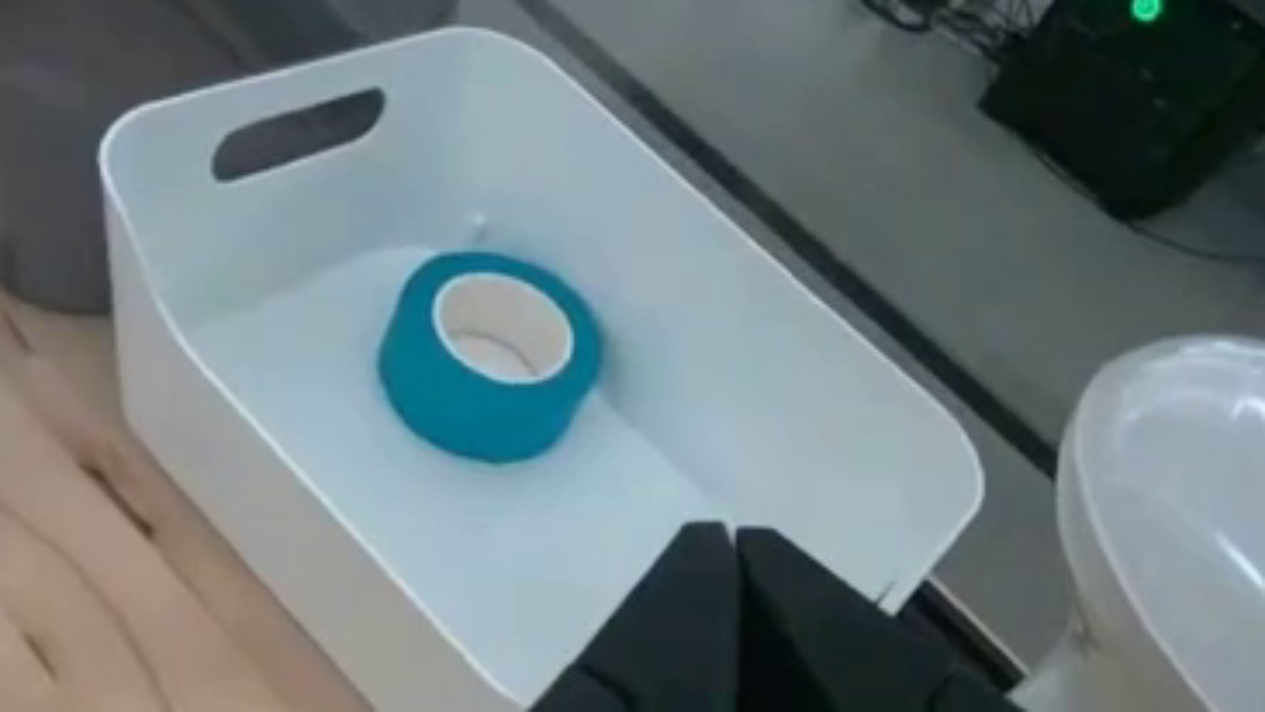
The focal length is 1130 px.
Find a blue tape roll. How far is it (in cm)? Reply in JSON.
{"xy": [492, 350], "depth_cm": 33.2}
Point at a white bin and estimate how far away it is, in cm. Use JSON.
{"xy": [454, 565], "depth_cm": 30.3}
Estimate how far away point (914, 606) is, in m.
0.345
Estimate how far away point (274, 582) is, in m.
0.273
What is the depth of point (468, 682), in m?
0.226
